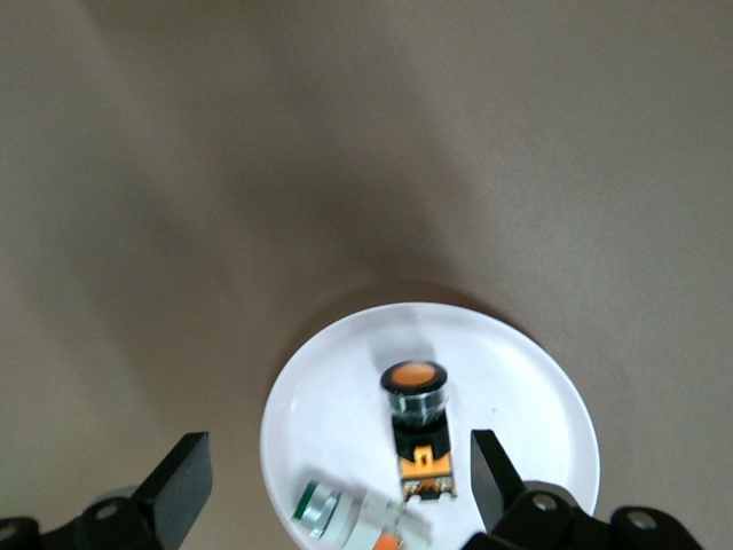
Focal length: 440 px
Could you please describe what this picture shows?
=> A white round plate holding two push-button-like components, one with an orange top and one with a green end, sits on a plain greyish-brown surface in front of a black gripper's open jaws.
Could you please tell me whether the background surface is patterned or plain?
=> Plain, with soft shadows
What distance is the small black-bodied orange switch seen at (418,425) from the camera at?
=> About 22.1cm from the camera.
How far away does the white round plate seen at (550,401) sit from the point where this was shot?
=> Roughly 23.5cm from the viewpoint.
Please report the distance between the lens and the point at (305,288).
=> It's roughly 25.6cm from the lens.
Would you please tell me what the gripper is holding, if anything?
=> The gripper does not appear to be holding anything, as its jaws are open.
